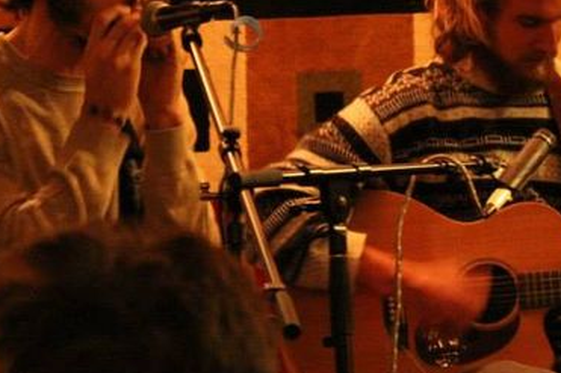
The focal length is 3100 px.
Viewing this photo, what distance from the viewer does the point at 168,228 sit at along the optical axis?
2.24 meters

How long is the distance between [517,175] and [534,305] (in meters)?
1.19

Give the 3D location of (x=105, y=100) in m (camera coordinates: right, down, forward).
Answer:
(-0.28, -0.14, 4.98)

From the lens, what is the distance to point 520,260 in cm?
658

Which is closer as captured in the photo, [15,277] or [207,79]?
[15,277]

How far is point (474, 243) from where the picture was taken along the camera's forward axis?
6585 mm

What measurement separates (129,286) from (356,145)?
4668mm

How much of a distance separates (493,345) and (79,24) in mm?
1457

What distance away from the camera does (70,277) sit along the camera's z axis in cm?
207

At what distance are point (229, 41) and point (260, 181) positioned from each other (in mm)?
1064

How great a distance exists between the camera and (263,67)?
7.59 metres

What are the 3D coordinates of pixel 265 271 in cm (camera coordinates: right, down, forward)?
(-2, 12, 454)

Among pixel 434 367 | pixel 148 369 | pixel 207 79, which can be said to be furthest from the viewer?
pixel 434 367

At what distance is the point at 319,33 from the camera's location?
298 inches

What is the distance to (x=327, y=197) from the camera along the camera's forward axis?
4693 mm

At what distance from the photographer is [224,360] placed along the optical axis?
208cm

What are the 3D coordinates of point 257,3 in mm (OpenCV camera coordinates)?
(-56, -447, 7567)

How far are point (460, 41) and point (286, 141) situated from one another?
2.63 feet

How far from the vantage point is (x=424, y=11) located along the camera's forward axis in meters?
7.58

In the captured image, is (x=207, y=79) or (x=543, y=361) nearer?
(x=207, y=79)

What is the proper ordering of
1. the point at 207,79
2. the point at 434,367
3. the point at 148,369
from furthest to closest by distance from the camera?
the point at 434,367 → the point at 207,79 → the point at 148,369

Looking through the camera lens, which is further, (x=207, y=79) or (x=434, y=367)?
(x=434, y=367)

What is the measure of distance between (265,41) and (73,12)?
2157 millimetres
